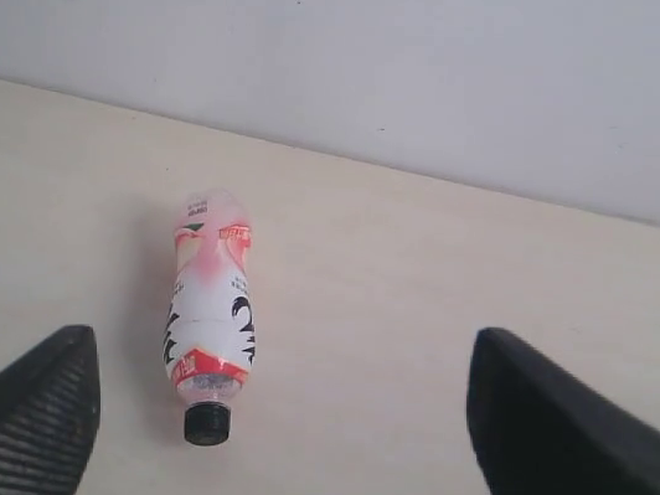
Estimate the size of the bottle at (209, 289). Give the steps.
True size ≈ 20.3 cm
Opposite edges: (209, 192), (209, 445)
Apparent size = 445 − 192 = 253 px
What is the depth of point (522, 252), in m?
0.58
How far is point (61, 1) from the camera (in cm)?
61.4
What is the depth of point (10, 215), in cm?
58.4
